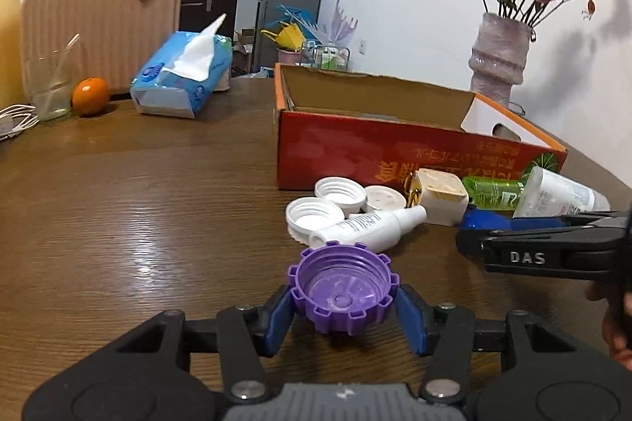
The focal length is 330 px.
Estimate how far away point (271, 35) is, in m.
2.535
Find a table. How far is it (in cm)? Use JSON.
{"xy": [126, 203], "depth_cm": 23.2}
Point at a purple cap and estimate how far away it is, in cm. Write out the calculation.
Location: (344, 286)
Endpoints: (289, 283), (392, 294)
Apparent span = √((392 - 289)² + (294 - 283)²) = 104 px
Physical span ≈ 4.7 cm
Depth = focal length · physical span / apparent span = 330 · 4.7 / 104 = 14.9 cm
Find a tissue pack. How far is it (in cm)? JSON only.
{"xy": [179, 78], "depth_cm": 35.4}
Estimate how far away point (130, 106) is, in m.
0.420
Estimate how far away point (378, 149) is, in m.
0.280
